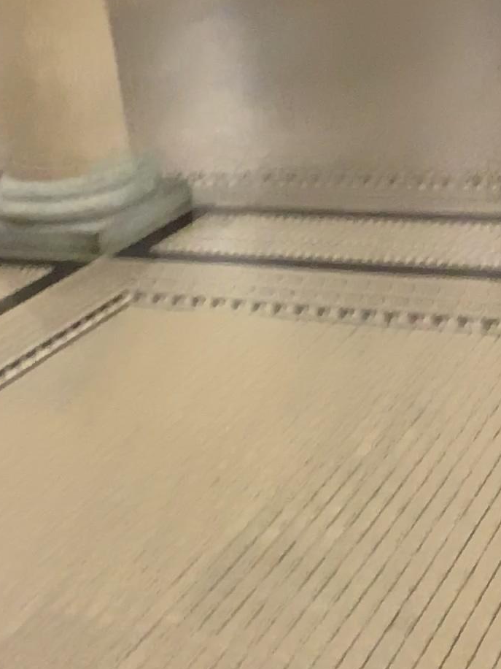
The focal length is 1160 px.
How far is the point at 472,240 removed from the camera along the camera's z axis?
4275mm

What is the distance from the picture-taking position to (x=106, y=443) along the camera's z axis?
3.11 m

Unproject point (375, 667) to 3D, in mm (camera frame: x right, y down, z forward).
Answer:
(229, 613, 2113)

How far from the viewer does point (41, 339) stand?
3.89 m

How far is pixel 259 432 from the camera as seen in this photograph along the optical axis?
9.98 ft

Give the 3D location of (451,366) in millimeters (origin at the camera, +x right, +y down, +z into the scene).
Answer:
(574, 92, 3325)

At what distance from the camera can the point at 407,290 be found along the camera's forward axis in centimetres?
377

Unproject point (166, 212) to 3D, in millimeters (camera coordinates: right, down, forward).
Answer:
(-339, -490, 4772)

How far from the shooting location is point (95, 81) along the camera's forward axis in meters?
4.82

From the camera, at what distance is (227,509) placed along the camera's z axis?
106 inches

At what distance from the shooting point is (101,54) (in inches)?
189

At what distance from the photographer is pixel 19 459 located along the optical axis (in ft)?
10.1
